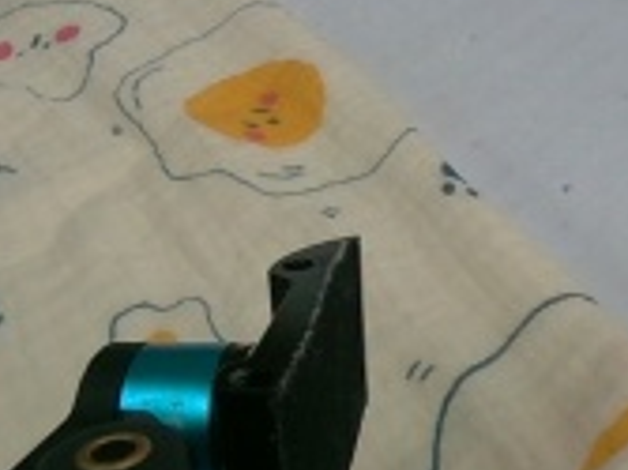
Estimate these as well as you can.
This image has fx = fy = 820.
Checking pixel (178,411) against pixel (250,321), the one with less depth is pixel (178,411).
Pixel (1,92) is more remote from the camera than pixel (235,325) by 0.07 m.
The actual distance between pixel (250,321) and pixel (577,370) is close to 0.07 m.
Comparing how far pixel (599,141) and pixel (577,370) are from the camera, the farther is pixel (599,141).
